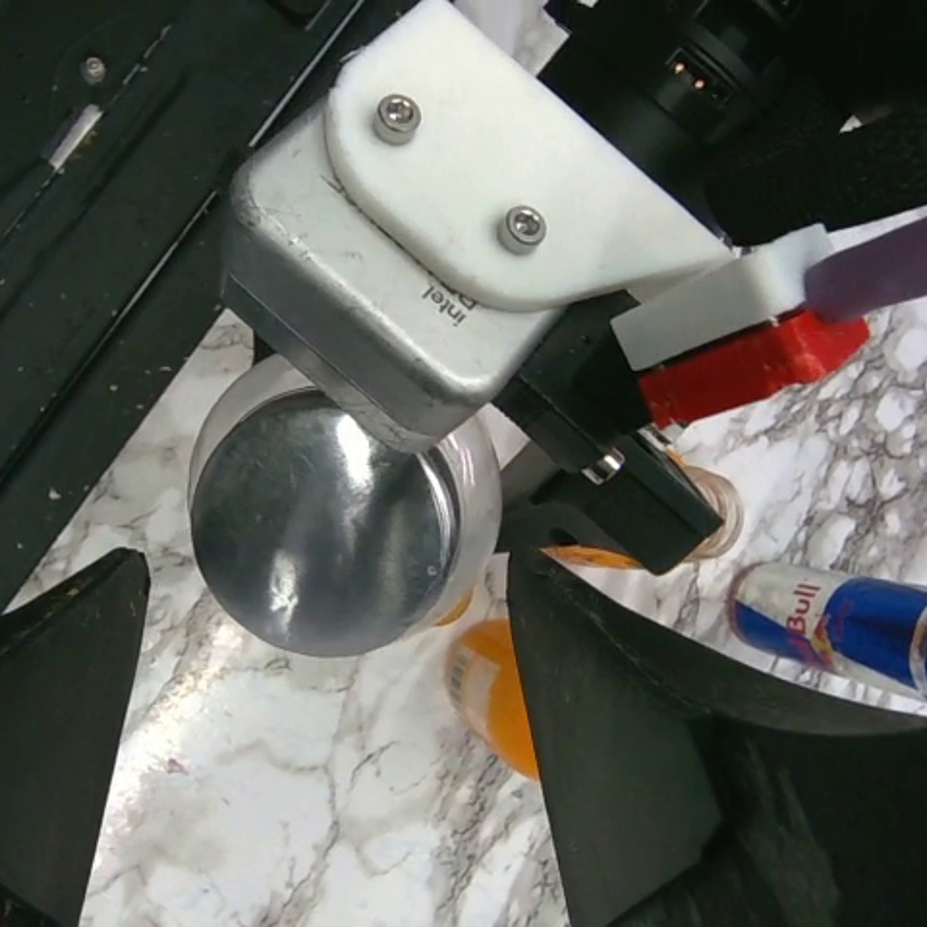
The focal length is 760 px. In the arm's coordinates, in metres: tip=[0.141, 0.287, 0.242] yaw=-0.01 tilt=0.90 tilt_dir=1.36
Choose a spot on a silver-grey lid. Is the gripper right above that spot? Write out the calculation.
Silver-grey lid: at (321, 532)
Where the gripper would land: (323, 567)
Gap right in the picture: about -0.001 m
Gap up in the picture: about 0.007 m
Picture right, in the arm's axes = (cos(yaw), sin(yaw)) = (cos(-0.01), sin(-0.01)) = (1.000, -0.010)
Picture up, in the arm's axes = (-sin(yaw), cos(yaw)) = (0.010, 1.000)
Move = gap right * picture right + gap up * picture up = -0.001 * (1.000, -0.010) + 0.007 * (0.010, 1.000) = (-0.001, 0.007) m
Goal = tip + move = (0.141, 0.287) + (-0.001, 0.007) = (0.140, 0.294) m
Length of the move = sqrt((-0.001)^2 + 0.007^2) = 0.007 m
Lined up (within 0.02 m)? 0.007 < 0.02, so yes
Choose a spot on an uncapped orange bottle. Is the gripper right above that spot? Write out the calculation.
Uncapped orange bottle: at (489, 698)
Where the gripper would land: (323, 567)
Gap right in the picture: about 0.112 m
Gap up in the picture: about -0.084 m
Picture right, in the arm's axes = (cos(yaw), sin(yaw)) = (cos(-0.01), sin(-0.01)) = (1.000, -0.010)
Picture up, in the arm's axes = (-sin(yaw), cos(yaw)) = (0.010, 1.000)
Move = gap right * picture right + gap up * picture up = 0.112 * (1.000, -0.010) + (-0.084) * (0.010, 1.000) = (0.111, -0.085) m
Goal = tip + move = (0.141, 0.287) + (0.111, -0.085) = (0.252, 0.202) m
Length of the move = sqrt(0.111^2 + (-0.085)^2) = 0.140 m
Lined up (within 0.02 m)? 0.140 >= 0.02, so no
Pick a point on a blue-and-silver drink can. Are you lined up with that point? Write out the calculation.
Blue-and-silver drink can: at (852, 626)
Where the gripper would land: (323, 567)
Gap right in the picture: about 0.285 m
Gap up in the picture: about -0.056 m
Picture right, in the arm's axes = (cos(yaw), sin(yaw)) = (cos(-0.01), sin(-0.01)) = (1.000, -0.010)
Picture up, in the arm's axes = (-sin(yaw), cos(yaw)) = (0.010, 1.000)
Move = gap right * picture right + gap up * picture up = 0.285 * (1.000, -0.010) + (-0.056) * (0.010, 1.000) = (0.284, -0.059) m
Goal = tip + move = (0.141, 0.287) + (0.284, -0.059) = (0.425, 0.228) m
Length of the move = sqrt(0.284^2 + (-0.059)^2) = 0.290 m
Lined up (within 0.02 m)? 0.290 >= 0.02, so no
